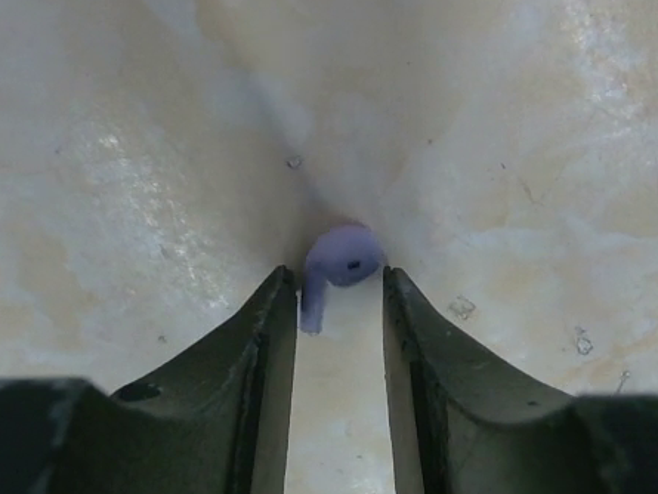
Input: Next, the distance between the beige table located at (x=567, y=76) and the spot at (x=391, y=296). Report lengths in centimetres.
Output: 6.4 centimetres
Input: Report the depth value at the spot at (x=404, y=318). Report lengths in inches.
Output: 4.3 inches
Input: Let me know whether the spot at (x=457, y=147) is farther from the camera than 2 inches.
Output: yes
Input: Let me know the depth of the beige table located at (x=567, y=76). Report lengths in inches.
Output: 5.0 inches
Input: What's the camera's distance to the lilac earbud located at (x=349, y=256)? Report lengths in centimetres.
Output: 14.5 centimetres
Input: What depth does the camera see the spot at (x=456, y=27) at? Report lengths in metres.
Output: 0.121 metres
